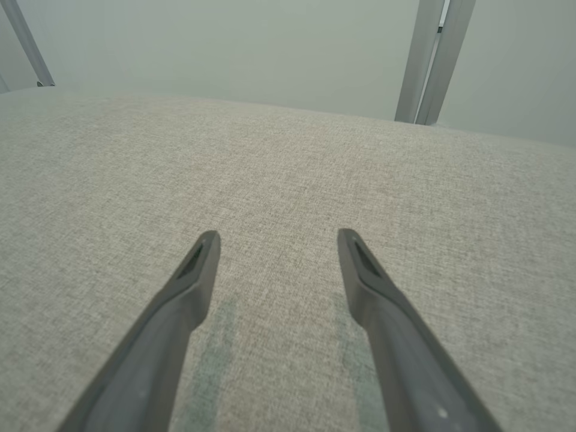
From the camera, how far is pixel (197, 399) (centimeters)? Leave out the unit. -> 9.8
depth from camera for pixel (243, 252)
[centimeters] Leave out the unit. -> 14.4
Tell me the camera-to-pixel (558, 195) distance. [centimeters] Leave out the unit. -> 18.5
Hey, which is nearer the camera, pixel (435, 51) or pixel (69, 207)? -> pixel (69, 207)
